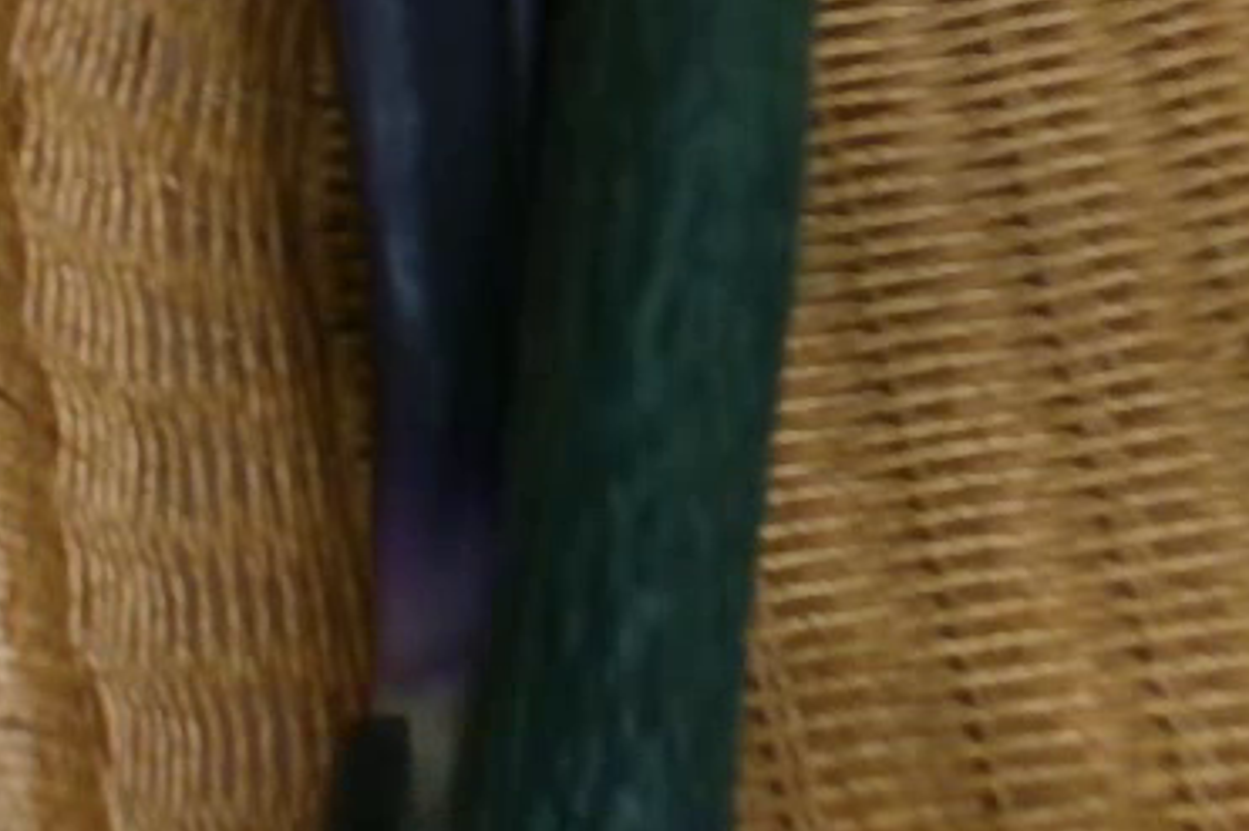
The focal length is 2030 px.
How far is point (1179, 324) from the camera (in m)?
0.321
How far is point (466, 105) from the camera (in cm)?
30.4
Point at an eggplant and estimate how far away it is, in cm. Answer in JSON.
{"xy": [425, 179], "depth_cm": 30.2}
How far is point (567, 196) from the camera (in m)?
0.281
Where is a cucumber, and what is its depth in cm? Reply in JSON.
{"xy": [661, 344], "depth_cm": 26.5}
